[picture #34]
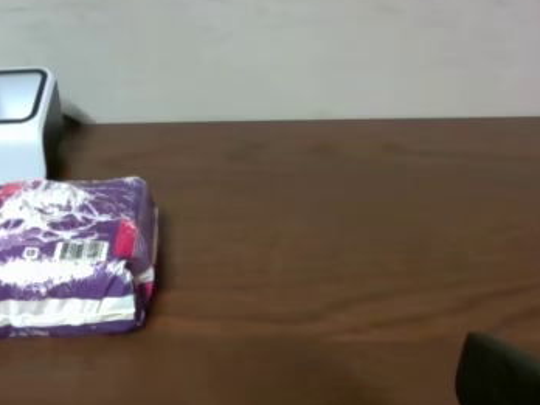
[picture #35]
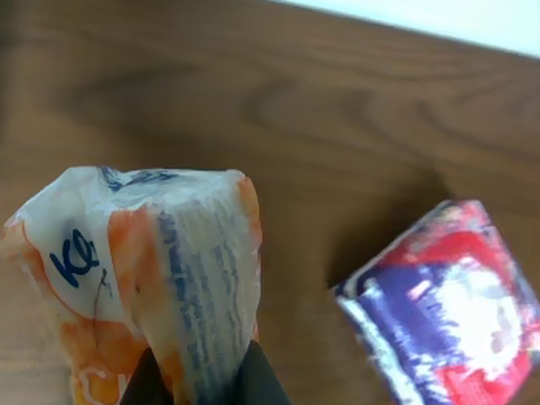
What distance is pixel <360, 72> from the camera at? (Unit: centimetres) Somewhere near 44.0cm.
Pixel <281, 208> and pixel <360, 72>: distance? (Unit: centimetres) That's roughly 14.4cm.
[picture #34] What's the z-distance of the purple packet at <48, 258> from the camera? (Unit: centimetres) Roughly 28.8cm from the viewpoint.
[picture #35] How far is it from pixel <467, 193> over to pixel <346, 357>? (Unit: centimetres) Around 19.0cm.
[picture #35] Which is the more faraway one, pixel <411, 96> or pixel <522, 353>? It's pixel <411, 96>.
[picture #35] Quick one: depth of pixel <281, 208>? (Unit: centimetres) About 38.3cm.
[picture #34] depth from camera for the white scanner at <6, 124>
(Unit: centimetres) Close to 44.1cm.
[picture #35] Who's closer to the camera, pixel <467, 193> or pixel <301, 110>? Closer: pixel <301, 110>
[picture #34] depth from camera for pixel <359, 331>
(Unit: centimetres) It's about 33.3cm away.
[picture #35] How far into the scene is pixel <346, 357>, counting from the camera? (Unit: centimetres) I'd say 38.8cm.
